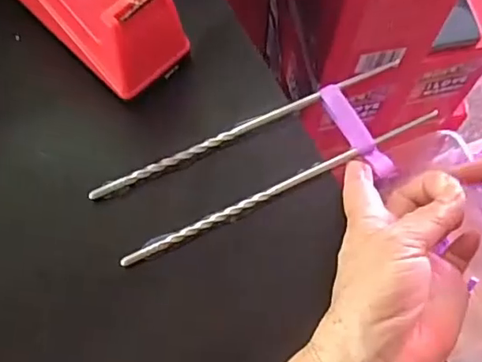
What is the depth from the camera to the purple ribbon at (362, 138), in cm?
35.0
